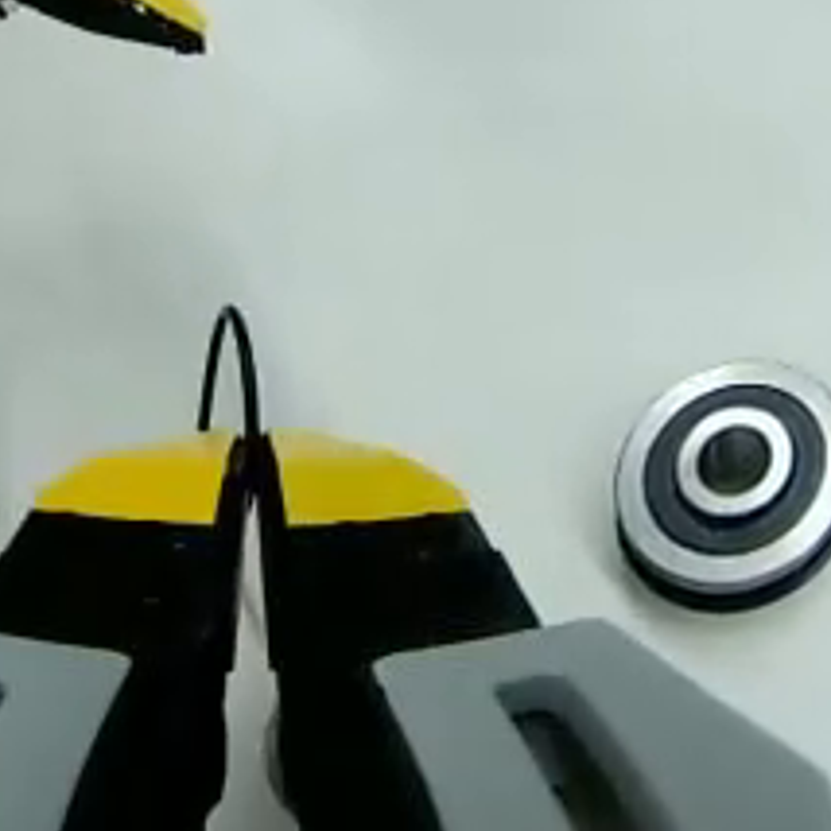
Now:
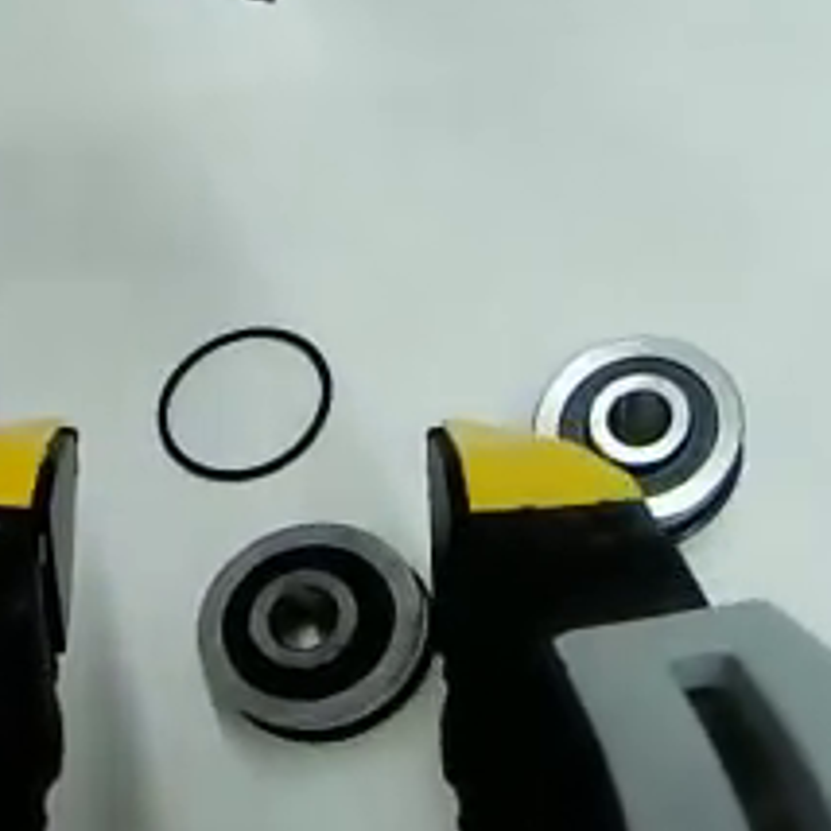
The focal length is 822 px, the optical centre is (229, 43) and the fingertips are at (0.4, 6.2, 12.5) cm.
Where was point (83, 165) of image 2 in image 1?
[86, 249]
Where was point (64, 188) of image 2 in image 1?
[70, 276]
